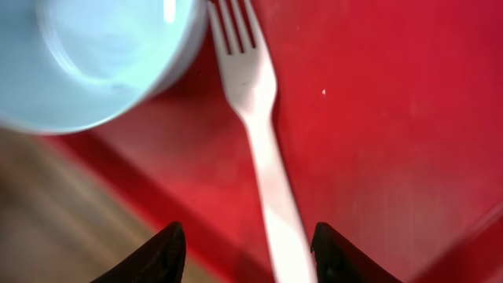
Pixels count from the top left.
> How far is the white fork from the end of the gripper fingers?
approximately 7.8 centimeters
> How far am I from the red tray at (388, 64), measured at the fingertips?
approximately 10.1 centimeters
